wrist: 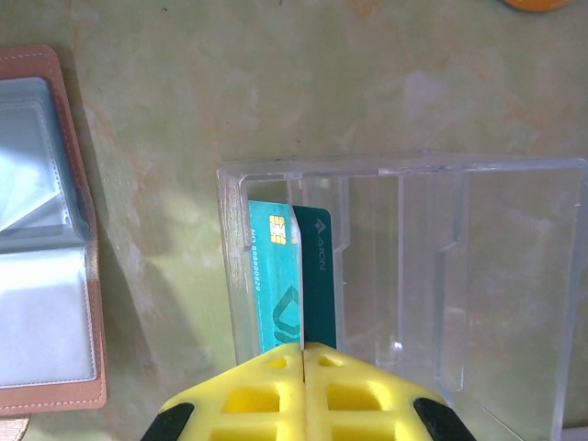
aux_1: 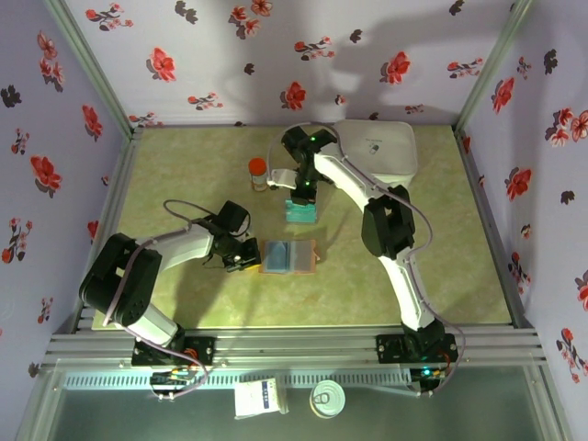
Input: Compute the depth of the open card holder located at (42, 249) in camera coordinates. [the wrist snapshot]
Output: roughly 15.5 cm
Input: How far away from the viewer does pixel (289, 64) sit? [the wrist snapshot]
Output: roughly 15.0 cm
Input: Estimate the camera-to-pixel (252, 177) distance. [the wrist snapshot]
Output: roughly 16.0 cm
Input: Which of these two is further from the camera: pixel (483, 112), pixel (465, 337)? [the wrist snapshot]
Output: pixel (465, 337)
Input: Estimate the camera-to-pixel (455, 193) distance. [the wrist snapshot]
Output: roughly 16.3 cm
